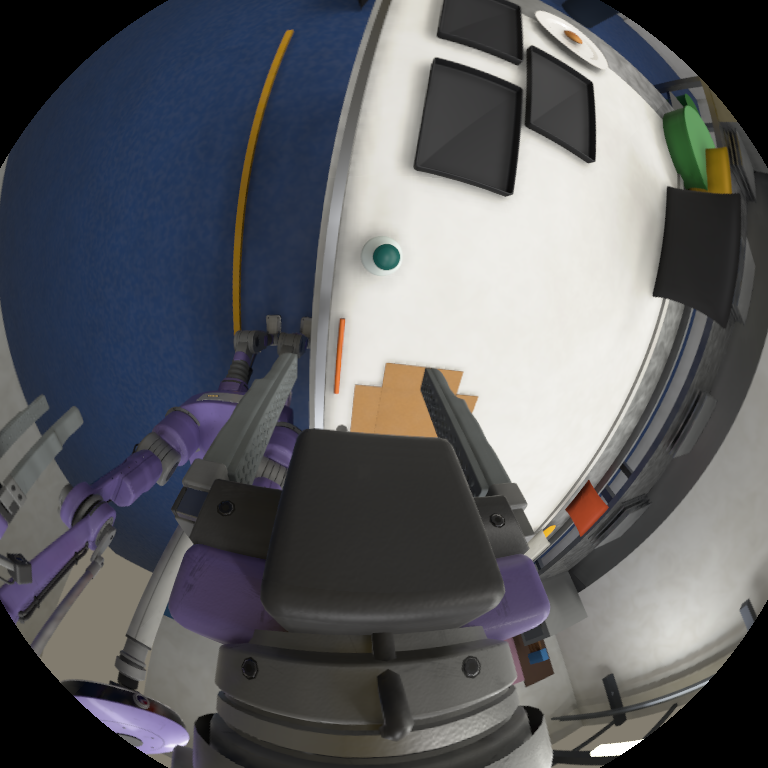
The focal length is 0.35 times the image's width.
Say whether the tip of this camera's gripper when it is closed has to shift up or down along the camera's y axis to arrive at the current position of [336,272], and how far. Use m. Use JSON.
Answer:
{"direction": "up", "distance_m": 0.205}

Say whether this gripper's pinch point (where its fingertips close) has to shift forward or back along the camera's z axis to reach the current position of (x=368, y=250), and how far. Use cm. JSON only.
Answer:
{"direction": "forward", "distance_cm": 19.2}

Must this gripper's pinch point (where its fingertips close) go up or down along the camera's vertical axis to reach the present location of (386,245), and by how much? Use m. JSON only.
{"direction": "up", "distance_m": 0.160}

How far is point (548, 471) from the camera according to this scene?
0.82m

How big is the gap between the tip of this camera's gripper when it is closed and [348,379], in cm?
41.9

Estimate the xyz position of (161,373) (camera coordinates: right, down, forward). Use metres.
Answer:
(-1.603, -0.076, 1.442)

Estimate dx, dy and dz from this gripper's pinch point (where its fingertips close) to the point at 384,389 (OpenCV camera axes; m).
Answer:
(0.016, 0.020, 0.429)

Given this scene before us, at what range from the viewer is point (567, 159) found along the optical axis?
347mm

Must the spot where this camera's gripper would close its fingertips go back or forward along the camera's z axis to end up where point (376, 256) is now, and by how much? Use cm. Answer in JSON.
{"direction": "forward", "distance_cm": 12.7}

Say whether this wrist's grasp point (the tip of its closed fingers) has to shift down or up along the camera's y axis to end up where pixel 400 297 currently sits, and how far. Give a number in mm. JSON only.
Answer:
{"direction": "up", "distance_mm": 163}

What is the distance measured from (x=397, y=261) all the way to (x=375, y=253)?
1.13 inches

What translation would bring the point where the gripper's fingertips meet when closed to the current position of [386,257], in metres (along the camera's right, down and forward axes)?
(0.018, -0.143, 0.124)

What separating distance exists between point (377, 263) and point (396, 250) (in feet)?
0.09

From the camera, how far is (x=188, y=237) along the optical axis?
106.6 centimetres

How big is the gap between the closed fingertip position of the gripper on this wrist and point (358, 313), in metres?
0.37

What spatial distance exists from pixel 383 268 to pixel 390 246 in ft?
0.10

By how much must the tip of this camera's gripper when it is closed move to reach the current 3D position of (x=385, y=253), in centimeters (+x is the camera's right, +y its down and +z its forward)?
(1.7, -14.7, 12.2)

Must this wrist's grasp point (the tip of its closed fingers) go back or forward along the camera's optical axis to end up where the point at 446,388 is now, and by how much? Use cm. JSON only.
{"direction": "back", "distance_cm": 2.2}

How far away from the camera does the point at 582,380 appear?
635 millimetres

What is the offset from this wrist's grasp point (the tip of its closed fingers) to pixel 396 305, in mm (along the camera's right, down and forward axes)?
(40, -148, 343)
